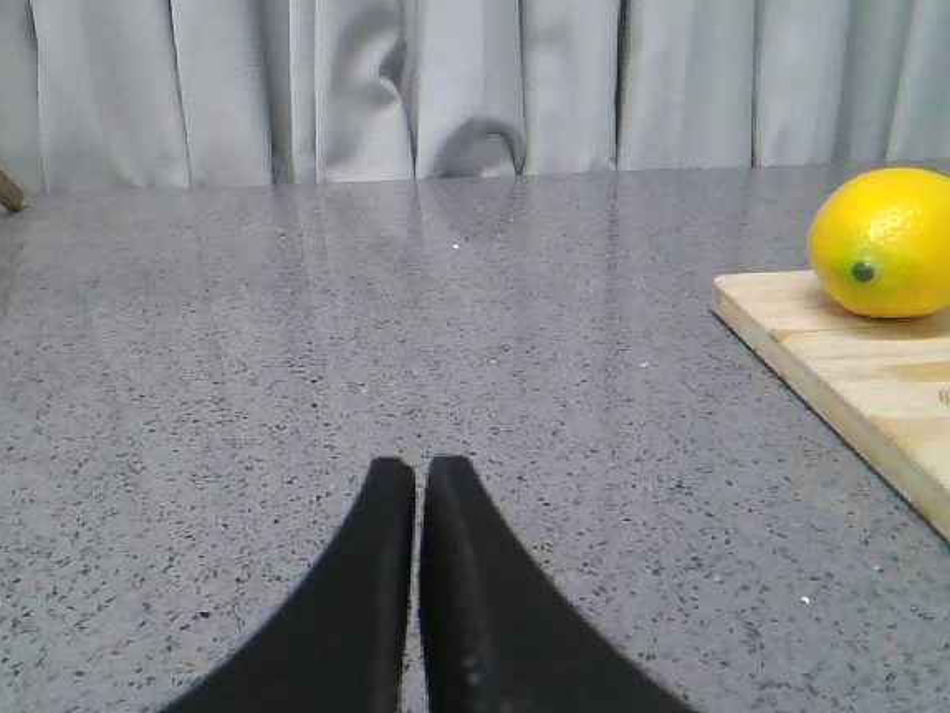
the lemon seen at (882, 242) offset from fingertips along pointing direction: 21 cm.
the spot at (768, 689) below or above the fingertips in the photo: Below.
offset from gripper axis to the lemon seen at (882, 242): 19 cm to the right, then 3 cm down.
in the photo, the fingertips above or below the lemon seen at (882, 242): Below.
